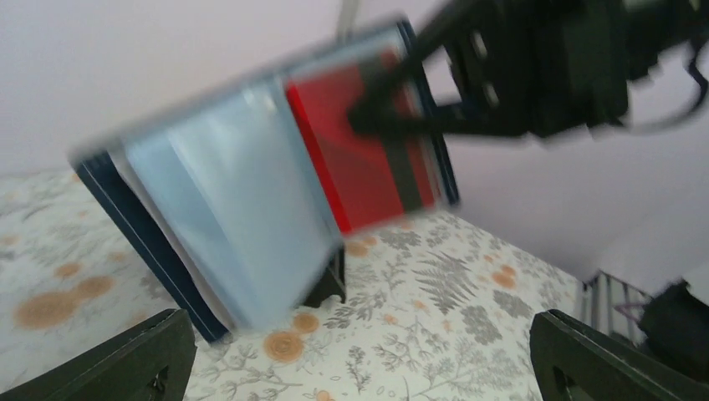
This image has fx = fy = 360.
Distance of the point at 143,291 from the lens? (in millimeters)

I'd estimate 377 mm.

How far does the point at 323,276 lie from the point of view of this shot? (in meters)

Around 0.394 m.

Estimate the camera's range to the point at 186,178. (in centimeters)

That's 13.1 cm.

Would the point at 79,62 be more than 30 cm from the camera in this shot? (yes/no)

Yes.

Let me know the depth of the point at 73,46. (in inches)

The depth is 18.6 in.

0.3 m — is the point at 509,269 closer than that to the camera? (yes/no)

No.

